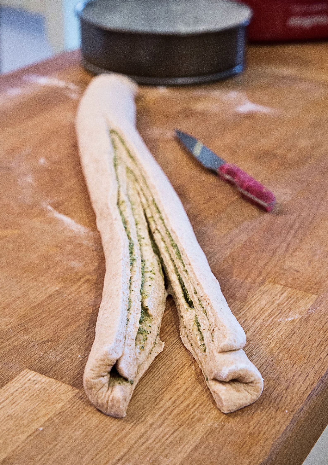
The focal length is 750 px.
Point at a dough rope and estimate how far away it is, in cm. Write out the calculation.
Pixel: (150, 265)
Endpoints: (94, 79), (224, 411)
Size in the image = sqrt((224 - 94)^2 + (411 - 79)^2) = 357 px
True size ≈ 34.4 cm
Distance = focal length * true size / size in the image = 750 * 34.4 / 357 = 72.3 cm
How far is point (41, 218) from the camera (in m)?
0.845
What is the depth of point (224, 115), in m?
1.084
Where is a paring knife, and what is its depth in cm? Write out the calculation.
Pixel: (229, 172)
Endpoints: (175, 132), (273, 205)
Size in the image = sqrt((273 - 175)^2 + (205 - 132)^2) = 122 px
True size ≈ 14.5 cm
Distance = focal length * true size / size in the image = 750 * 14.5 / 122 = 89.1 cm
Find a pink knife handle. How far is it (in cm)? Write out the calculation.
Pixel: (247, 186)
Endpoints: (221, 165), (273, 205)
Size in the image = sqrt((273 - 221)^2 + (205 - 165)^2) = 66 px
True size ≈ 7.7 cm
Distance = focal length * true size / size in the image = 750 * 7.7 / 66 = 87.5 cm
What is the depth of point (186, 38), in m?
1.078
